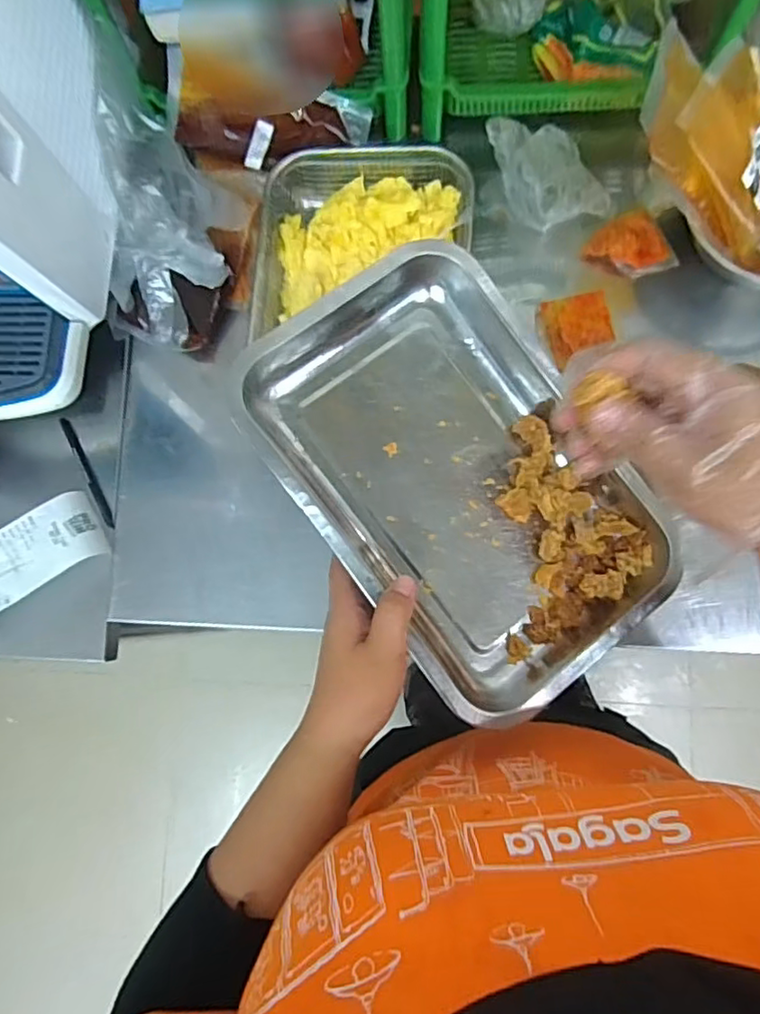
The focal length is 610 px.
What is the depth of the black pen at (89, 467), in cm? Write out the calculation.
Edge pixels: (62, 416), (114, 528)
Physical span parallel to the image plane ≈ 13.4 cm
Span in the image = √((114 − 62)² + (528 − 416)²) = 123 px
Depth = focal length × physical span ÷ span in the image = 610 × 13.4 ÷ 123 = 66.5 cm
